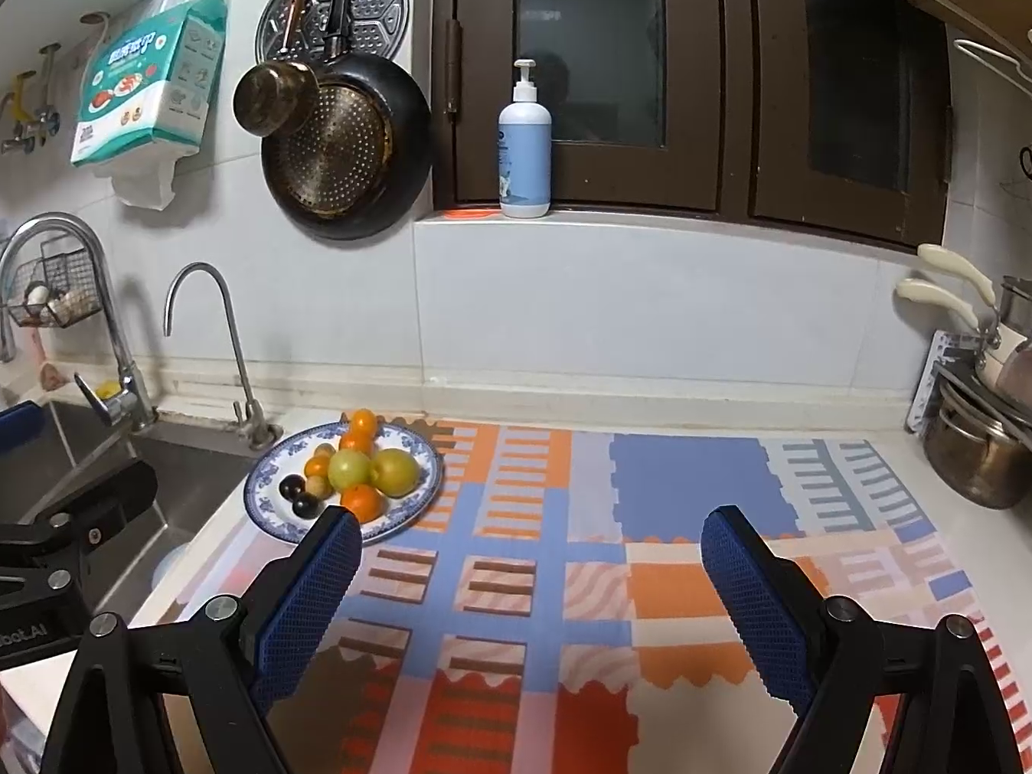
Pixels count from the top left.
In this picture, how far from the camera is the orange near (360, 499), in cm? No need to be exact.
It's about 40 centimetres away.
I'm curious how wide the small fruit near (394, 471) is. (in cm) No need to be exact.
I'd say 5 centimetres.
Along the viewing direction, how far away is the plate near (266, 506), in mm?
Looks like 409 millimetres.
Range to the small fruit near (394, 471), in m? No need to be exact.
Roughly 0.43 metres.
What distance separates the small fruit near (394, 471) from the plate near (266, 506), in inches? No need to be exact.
The distance is about 6 inches.
